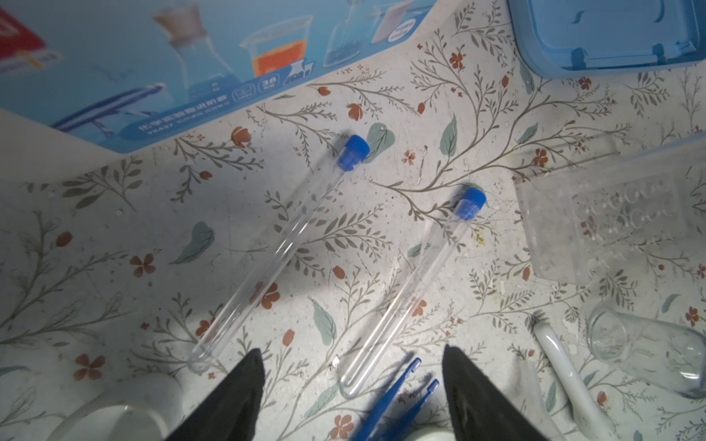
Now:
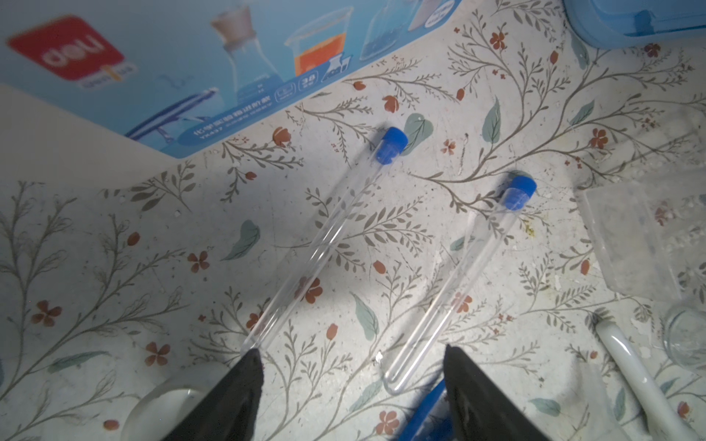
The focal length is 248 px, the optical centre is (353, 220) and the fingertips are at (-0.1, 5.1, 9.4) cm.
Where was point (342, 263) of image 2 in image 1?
[301, 267]
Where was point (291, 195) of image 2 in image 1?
[250, 197]
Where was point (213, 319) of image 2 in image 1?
[158, 327]
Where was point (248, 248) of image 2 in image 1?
[200, 252]
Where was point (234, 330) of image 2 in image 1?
[181, 338]
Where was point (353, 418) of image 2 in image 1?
[308, 424]
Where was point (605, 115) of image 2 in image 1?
[546, 137]
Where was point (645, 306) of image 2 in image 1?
[573, 308]
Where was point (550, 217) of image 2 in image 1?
[497, 227]
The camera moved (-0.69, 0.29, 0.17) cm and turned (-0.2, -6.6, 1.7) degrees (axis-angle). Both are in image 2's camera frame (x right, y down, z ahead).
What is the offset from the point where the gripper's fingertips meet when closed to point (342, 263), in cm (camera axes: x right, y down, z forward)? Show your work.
In image 1: (301, 267)
Lens distortion: small
With the camera's turn undone = (301, 267) rotated by (0.2, 6.6, -1.7) degrees = (332, 266)
Shift in x = 332 - 342 = -10 px
Pixels from centre = 332 - 353 = -21 px
Depth = (focal length × move right - pixels from centre × move ahead) / shift = (248 × (-0.69) - (-21) × 0.17) / (-10) = (-171.12 - (-3.57)) / (-10) = -167.55 / (-10) = 16.8 cm
Right of the camera ≈ -0.7 cm
Down from the camera ≈ 2.7 cm
From the fingertips = (right, down, depth) - fingertips = (-0.7, 2.7, 16.8) - (-0.1, 5.1, 9.4) = (-0.6, -2.4, 7.4) cm
Would closing now pinch that exact spot? no
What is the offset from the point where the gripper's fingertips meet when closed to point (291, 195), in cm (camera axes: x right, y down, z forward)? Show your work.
In image 1: (250, 197)
Lens distortion: small
With the camera's turn undone = (250, 197) rotated by (0.2, 6.6, -1.7) degrees = (281, 200)
Shift in x = 281 - 291 = -10 px
Pixels from centre = 281 - 353 = -72 px
Depth = (focal length × move right - pixels from centre × move ahead) / shift = (248 × (-0.69) - (-72) × 0.17) / (-10) = (-171.12 - (-12.24)) / (-10) = -158.88 / (-10) = 15.9 cm
Right of the camera = (x - centre x) × depth / focal length = (291 - 353) × 15.9 / 248 = -4.0 cm
Down from the camera = (y - centre y) × depth / focal length = (195 - 220) × 15.9 / 248 = -1.6 cm
From the fingertips = (right, down, depth) - fingertips = (-4.0, -1.6, 15.9) - (-0.1, 5.1, 9.4) = (-3.9, -6.7, 6.5) cm
Would closing now pinch that exact spot? no
